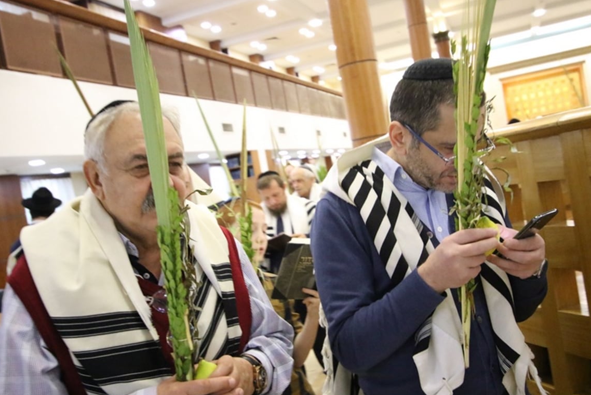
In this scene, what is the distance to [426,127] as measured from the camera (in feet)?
3.73

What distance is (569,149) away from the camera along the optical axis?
4.66 feet

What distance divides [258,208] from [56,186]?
7.80 m

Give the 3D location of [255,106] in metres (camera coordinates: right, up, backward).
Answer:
(-1.05, 2.41, -11.69)

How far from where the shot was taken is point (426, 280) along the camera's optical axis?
3.24 feet

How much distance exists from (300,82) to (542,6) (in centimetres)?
768

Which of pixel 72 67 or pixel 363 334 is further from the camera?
pixel 72 67

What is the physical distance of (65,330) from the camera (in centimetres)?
95

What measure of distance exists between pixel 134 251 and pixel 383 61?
1851 cm

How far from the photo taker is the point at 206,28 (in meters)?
12.4

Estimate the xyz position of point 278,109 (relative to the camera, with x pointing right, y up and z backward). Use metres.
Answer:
(-0.49, 2.58, -12.92)

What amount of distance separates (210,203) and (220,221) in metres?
0.11

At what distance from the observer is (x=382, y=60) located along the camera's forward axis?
58.8ft

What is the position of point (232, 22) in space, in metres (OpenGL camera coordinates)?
(-1.75, 4.83, -12.21)

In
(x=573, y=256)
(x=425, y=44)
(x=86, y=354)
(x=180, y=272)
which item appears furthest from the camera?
(x=425, y=44)

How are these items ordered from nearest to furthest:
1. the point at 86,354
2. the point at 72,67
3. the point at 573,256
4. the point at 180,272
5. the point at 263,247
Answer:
the point at 180,272
the point at 86,354
the point at 573,256
the point at 263,247
the point at 72,67

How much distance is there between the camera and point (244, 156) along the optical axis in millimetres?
1833

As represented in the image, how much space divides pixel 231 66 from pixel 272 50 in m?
5.16

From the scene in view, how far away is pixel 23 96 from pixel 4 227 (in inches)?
112

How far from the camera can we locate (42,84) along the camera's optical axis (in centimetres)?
616

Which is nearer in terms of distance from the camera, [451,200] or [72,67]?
[451,200]

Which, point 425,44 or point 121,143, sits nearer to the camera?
point 121,143

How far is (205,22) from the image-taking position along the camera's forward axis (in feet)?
39.1
